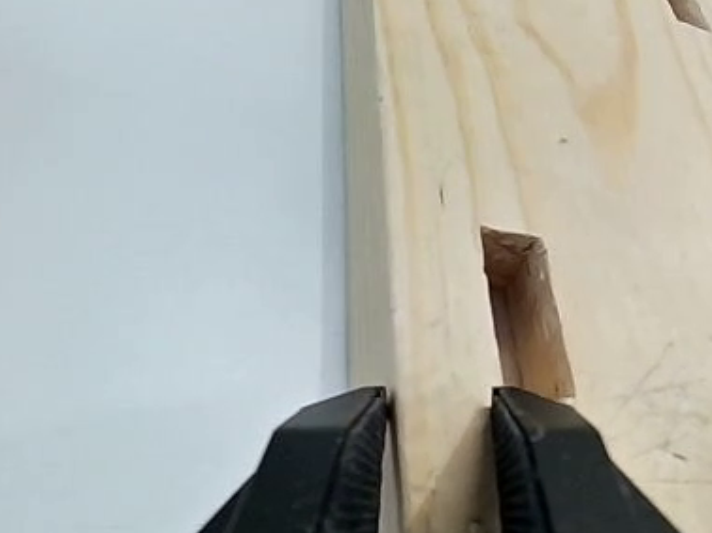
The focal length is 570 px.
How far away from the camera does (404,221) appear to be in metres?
0.111

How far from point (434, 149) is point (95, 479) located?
9.1 cm

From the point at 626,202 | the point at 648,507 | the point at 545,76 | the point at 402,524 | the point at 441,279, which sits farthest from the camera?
the point at 545,76

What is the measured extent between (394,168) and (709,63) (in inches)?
4.95

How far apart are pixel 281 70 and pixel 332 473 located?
5.46 inches

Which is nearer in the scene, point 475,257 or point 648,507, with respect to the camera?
point 648,507

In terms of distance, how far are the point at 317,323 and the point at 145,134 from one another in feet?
0.216

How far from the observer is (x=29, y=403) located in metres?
0.112

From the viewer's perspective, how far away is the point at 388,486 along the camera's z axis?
0.087 metres

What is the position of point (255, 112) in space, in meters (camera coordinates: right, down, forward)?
(-0.026, -0.040, 0.166)

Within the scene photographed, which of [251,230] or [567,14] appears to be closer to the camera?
[251,230]

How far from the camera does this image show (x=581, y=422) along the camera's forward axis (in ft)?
0.233

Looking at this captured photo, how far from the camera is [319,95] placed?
174 mm

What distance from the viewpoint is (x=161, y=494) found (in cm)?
10.4

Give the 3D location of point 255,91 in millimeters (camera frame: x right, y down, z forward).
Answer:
(-26, -46, 171)

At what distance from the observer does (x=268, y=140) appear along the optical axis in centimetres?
16.0

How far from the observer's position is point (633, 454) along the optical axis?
0.295 feet

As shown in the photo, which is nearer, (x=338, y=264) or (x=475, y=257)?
(x=475, y=257)

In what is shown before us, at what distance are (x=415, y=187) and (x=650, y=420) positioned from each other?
2.49 inches

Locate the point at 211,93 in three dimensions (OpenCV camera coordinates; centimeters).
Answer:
(-3.7, -4.4, 16.8)

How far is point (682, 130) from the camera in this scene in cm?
15.1

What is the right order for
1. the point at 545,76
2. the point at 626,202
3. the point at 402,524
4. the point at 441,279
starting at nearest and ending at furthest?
the point at 402,524
the point at 441,279
the point at 626,202
the point at 545,76

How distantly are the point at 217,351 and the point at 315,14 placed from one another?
0.122m
